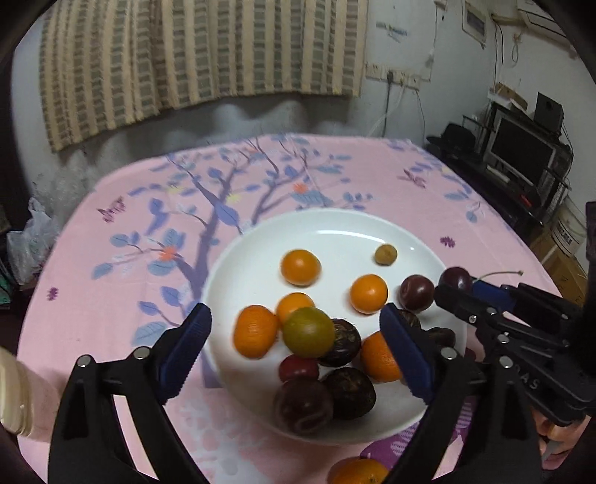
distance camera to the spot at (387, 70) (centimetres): 79
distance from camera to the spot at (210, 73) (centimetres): 59
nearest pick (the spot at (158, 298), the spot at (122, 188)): spot at (158, 298)
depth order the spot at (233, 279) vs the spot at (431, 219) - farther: spot at (431, 219)
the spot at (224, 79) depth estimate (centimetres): 68
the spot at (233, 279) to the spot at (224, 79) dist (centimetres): 84
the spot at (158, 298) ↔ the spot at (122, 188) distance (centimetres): 32
